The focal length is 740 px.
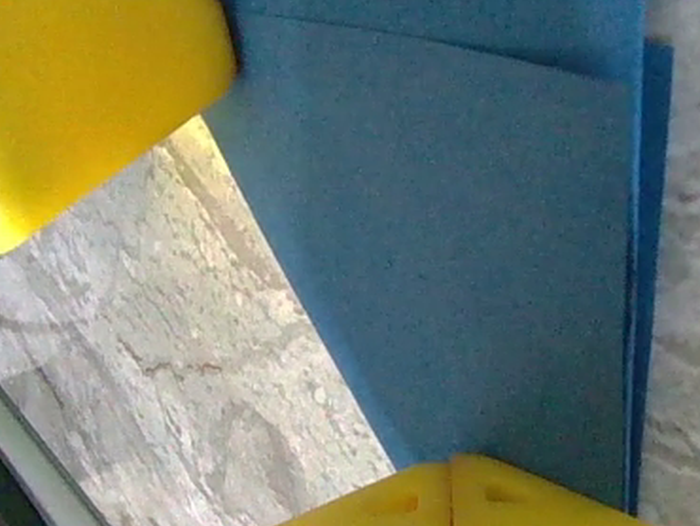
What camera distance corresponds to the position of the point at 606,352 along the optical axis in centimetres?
7.1

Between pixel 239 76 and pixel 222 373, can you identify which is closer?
pixel 239 76

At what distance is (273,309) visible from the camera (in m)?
0.122

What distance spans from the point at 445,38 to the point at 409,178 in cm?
1.7

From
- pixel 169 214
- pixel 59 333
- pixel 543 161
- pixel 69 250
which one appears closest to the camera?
pixel 543 161

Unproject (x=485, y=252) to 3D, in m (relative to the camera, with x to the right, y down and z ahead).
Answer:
(0.015, -0.001, 0.079)

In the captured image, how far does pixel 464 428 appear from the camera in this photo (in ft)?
0.300

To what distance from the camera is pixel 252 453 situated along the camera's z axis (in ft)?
0.467

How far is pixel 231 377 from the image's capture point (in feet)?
0.458

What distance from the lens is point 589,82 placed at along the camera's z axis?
0.210ft

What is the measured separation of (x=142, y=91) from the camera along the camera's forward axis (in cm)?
9.7

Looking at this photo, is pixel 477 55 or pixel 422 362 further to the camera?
pixel 422 362

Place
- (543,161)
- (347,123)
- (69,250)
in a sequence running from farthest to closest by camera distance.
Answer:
(69,250) → (347,123) → (543,161)

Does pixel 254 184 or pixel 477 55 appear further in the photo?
pixel 254 184

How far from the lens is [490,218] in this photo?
0.077m

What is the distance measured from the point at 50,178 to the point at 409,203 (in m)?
0.043

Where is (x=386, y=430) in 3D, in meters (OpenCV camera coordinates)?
(0.005, 0.023, 0.105)

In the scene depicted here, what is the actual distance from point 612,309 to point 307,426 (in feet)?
0.221

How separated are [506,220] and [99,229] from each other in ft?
0.386

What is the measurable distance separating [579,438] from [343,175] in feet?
0.142

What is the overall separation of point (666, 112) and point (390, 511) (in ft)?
0.161

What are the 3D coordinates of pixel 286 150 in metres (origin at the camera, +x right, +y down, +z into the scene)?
(-0.009, -0.016, 0.104)

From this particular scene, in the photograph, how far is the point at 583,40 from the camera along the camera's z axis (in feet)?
0.207
